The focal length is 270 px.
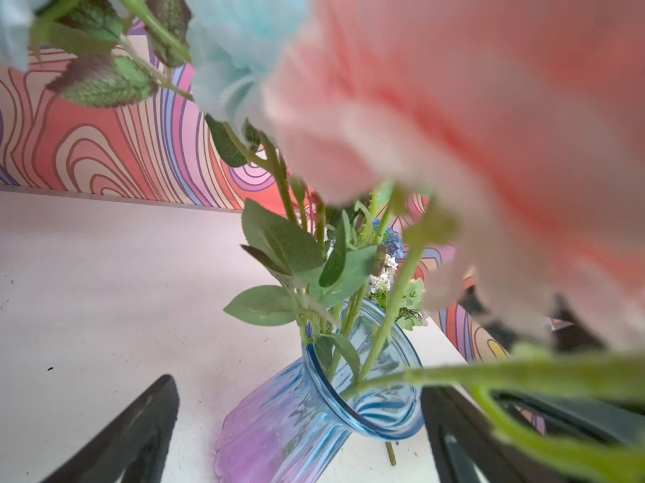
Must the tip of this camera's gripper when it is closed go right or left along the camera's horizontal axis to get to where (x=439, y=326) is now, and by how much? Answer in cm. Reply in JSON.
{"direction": "right", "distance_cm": 31.9}

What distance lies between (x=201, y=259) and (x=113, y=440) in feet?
1.419

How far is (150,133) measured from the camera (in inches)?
17.76

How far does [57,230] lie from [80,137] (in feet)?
0.484

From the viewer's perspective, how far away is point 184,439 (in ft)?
0.912

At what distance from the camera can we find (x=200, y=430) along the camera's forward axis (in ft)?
0.957

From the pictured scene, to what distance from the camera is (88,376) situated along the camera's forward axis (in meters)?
0.269

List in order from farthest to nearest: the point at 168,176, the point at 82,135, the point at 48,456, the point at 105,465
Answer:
the point at 168,176, the point at 82,135, the point at 48,456, the point at 105,465

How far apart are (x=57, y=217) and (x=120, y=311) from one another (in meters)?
0.187

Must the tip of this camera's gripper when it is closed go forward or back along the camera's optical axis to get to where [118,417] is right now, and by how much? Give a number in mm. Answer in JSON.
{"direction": "back", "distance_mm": 26}

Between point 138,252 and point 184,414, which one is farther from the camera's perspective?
point 138,252

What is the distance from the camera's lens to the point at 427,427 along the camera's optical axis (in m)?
0.094

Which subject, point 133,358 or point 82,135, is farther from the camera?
point 82,135

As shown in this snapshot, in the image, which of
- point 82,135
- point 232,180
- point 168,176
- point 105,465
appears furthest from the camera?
point 232,180

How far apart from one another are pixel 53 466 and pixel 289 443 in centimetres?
20.8

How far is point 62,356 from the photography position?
0.880 ft

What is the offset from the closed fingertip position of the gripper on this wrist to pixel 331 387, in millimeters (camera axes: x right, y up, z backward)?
(13, -29, -63)

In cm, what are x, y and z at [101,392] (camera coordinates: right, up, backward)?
(-23.2, -14.8, -26.6)

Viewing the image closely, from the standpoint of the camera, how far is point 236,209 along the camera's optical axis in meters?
0.651

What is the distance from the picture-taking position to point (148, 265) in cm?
39.7

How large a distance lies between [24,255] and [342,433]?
42.5cm

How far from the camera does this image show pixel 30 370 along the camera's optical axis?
24.7cm

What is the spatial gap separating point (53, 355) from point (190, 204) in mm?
366

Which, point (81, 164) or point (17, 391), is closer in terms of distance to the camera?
point (17, 391)

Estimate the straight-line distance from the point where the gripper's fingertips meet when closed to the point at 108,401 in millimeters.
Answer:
293

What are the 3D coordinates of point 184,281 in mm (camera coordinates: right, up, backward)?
(-219, -59, -412)

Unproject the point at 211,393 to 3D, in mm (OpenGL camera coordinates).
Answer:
(-137, -174, -323)
